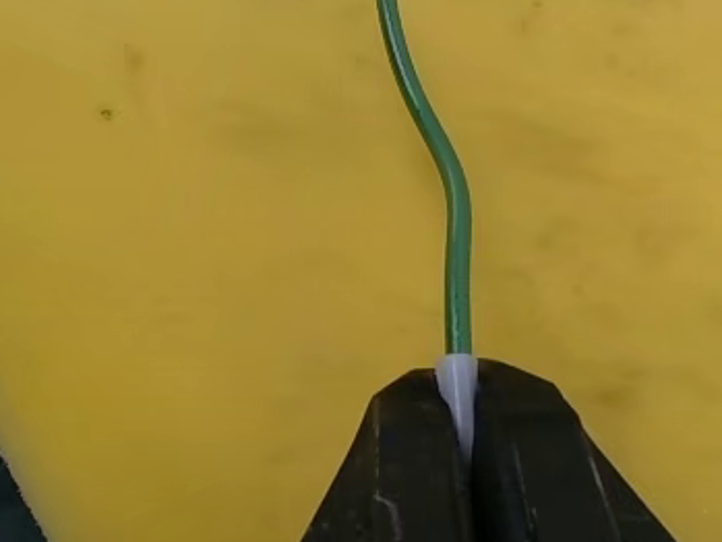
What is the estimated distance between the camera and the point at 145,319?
0.12 m

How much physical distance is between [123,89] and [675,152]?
0.10 m

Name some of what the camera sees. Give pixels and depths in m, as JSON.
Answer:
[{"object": "green candle", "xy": [460, 226], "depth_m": 0.126}]

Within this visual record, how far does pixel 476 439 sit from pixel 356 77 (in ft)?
0.26

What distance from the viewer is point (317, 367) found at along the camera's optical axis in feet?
0.40

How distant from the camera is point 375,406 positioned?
0.09 m

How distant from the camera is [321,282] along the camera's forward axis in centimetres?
12.6

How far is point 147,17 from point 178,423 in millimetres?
73

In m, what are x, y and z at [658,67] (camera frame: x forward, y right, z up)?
(0.146, 0.054, 0.037)

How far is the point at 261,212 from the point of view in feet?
0.43

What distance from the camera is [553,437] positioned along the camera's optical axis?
0.08m

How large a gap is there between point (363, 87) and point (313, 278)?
37mm

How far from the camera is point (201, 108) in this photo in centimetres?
13.8

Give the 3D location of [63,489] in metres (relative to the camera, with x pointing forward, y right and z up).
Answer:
(0.113, -0.042, -0.031)

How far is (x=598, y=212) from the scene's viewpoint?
0.13 m
